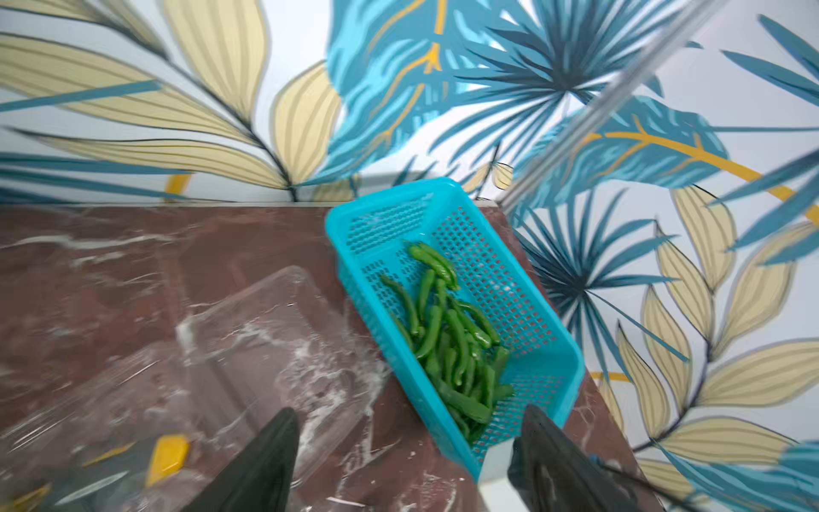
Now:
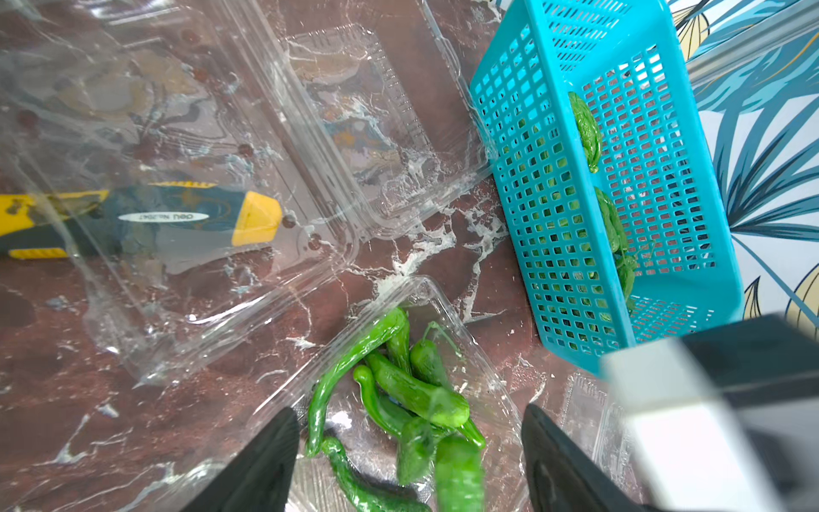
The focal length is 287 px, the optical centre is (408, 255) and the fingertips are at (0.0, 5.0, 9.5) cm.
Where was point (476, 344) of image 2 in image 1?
[377, 482]
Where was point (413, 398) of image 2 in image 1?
out of view
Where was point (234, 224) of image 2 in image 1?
[148, 470]
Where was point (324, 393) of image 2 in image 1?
out of view
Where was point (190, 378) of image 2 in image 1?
out of view
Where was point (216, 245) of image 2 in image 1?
[134, 493]
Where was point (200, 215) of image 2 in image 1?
[121, 473]
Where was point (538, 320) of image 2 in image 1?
[432, 435]
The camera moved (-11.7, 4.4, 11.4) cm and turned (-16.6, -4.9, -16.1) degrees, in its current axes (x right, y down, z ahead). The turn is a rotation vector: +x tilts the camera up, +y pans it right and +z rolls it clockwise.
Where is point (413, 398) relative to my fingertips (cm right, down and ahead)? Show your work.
Same point in image 1: out of view, so can't triangulate
Estimated depth ≈ 19.4 cm
Right of the camera ≈ 0.4 cm
Down from the camera ≈ 9.1 cm
From the fingertips = (right, down, depth) − fingertips = (0.4, 9.1, 19.4) − (0.0, 5.0, 9.5) = (0.4, 4.1, 9.9) cm
If I closed now, would that point be between the fingertips? no
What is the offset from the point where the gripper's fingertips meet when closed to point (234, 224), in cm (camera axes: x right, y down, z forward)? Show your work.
Same point in image 1: (148, 470)
Lens distortion: small, but non-square pixels can throw off triangulation
Estimated depth ≈ 16.8 cm
Right of the camera = (x − centre x) × depth / focal length = (234 − 408) × 16.8 / 287 = -10.2 cm
Down from the camera = (y − centre y) × depth / focal length = (224 − 255) × 16.8 / 287 = -1.8 cm
From the fingertips = (right, down, depth) − fingertips = (-10.2, -1.8, 16.8) − (0.0, 5.0, 9.5) = (-10.2, -6.8, 7.3) cm
If I closed now, would that point be between the fingertips? no
